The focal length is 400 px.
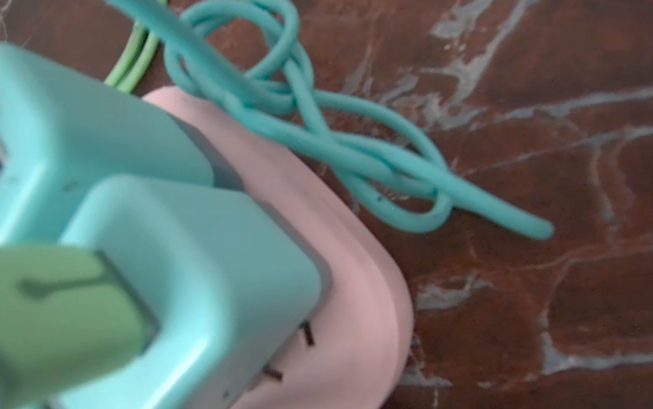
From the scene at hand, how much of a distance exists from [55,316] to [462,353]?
0.307 ft

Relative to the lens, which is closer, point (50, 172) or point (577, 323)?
point (50, 172)

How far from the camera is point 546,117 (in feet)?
0.336

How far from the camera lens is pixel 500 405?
0.099 meters

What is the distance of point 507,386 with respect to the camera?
0.099 m

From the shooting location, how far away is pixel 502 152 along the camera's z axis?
0.344ft

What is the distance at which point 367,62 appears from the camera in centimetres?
11.8

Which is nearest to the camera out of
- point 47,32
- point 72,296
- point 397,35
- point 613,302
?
point 72,296

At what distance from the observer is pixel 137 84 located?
5.68 inches

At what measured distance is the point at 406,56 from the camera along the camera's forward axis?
11.5cm

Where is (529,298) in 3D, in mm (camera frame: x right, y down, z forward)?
(48, 22, 99)

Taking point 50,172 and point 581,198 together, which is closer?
point 50,172

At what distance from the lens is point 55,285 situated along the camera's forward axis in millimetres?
39

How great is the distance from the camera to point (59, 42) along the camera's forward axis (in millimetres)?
162

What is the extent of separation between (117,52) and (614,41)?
0.154 meters

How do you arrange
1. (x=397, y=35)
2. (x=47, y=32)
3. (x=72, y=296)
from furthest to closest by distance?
(x=47, y=32)
(x=397, y=35)
(x=72, y=296)

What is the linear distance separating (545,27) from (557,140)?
2.6 cm

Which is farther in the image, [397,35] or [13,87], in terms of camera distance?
[397,35]

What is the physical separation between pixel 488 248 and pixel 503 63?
0.141 ft

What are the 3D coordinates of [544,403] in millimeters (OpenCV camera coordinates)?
(52, 45, 96)

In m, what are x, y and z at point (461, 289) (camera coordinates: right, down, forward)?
(0.034, 0.021, 0.104)

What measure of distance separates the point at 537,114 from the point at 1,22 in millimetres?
219
